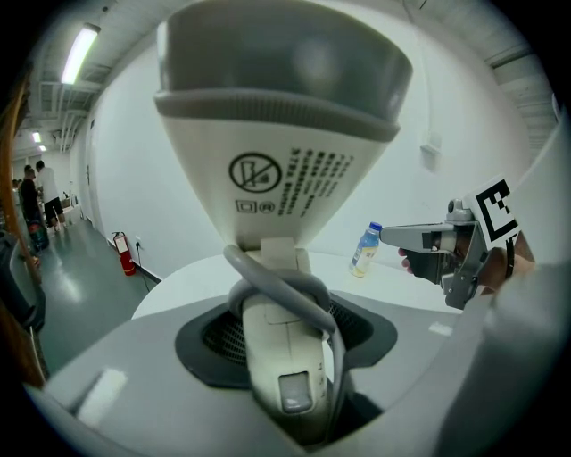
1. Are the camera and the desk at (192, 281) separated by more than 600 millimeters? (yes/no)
no
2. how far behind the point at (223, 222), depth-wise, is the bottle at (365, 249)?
approximately 341 millimeters
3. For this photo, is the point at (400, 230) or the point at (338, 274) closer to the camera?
the point at (400, 230)
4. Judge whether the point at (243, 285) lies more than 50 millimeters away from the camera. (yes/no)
yes
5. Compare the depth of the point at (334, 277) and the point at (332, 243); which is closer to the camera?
the point at (334, 277)
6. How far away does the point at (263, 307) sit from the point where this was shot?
approximately 67 millimeters
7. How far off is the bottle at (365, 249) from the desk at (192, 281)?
approximately 536 millimeters
